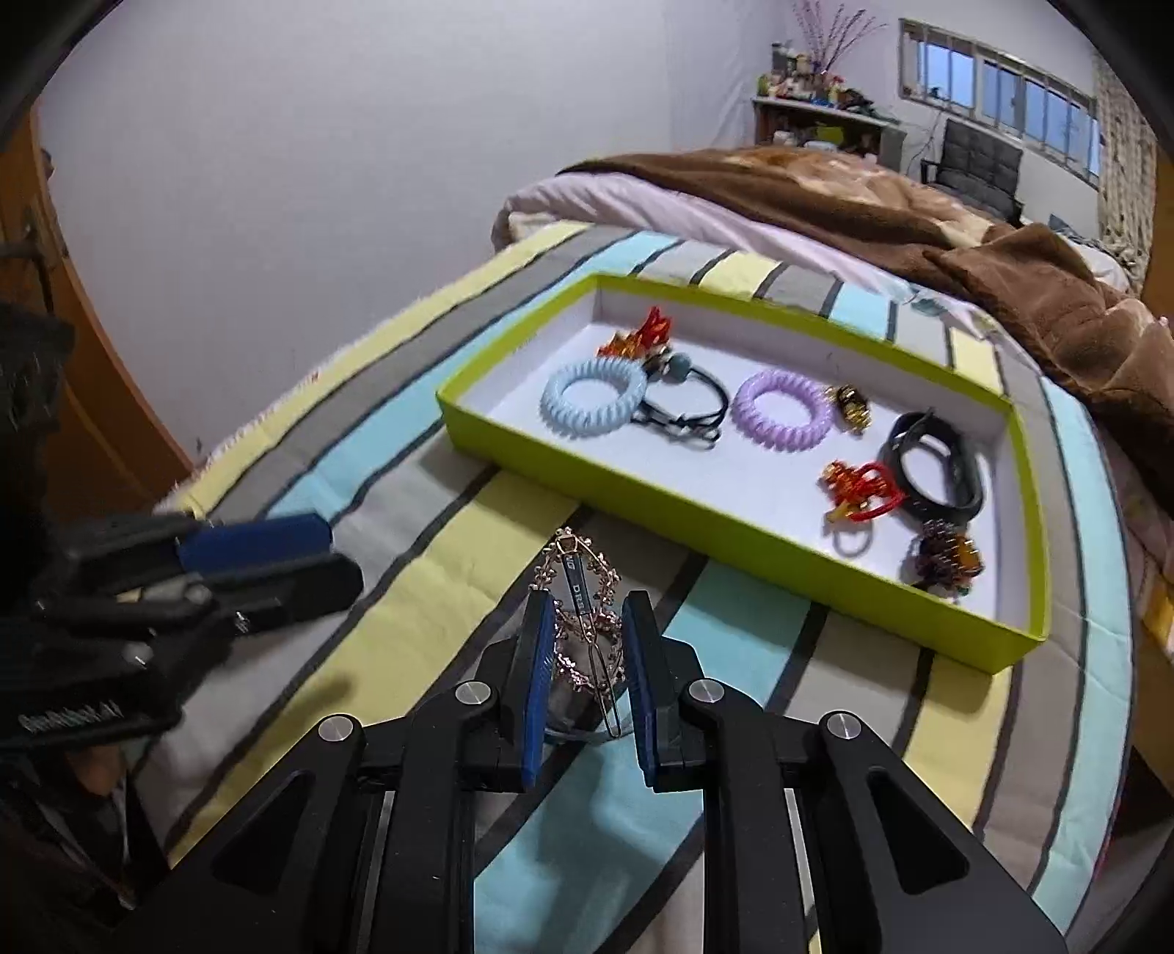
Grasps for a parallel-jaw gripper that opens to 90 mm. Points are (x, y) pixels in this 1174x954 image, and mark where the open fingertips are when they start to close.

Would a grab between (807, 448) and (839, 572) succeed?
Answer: No

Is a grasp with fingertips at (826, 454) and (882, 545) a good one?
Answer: Yes

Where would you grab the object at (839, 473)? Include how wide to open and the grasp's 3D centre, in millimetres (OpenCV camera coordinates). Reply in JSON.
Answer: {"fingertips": [[831, 452], [872, 553]], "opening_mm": 55, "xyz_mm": [116, 2, 170]}

